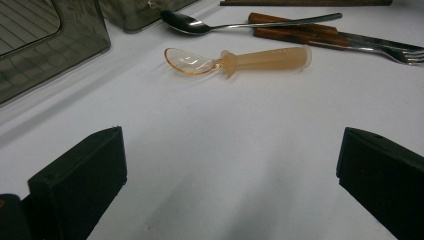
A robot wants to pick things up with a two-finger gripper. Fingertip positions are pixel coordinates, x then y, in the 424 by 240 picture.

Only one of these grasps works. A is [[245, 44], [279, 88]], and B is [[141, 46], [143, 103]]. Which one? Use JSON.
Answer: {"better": "A", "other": "misses"}

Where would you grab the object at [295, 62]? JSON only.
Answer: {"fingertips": [[245, 43], [256, 89]]}

